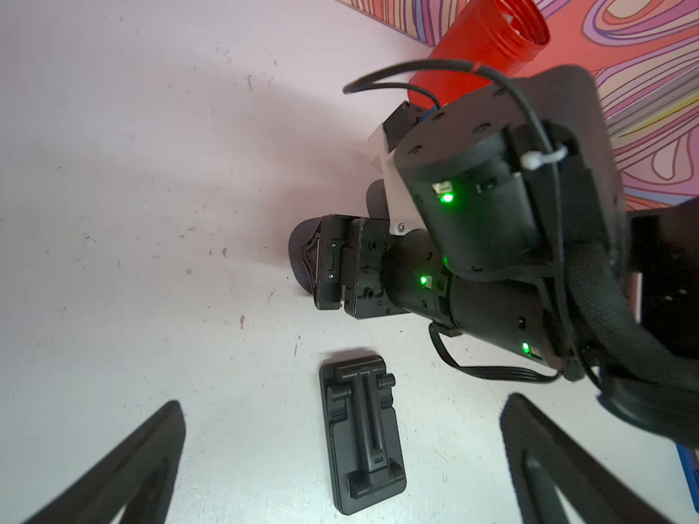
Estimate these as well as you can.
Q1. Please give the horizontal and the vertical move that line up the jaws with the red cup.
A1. right 192 millimeters, then up 133 millimeters

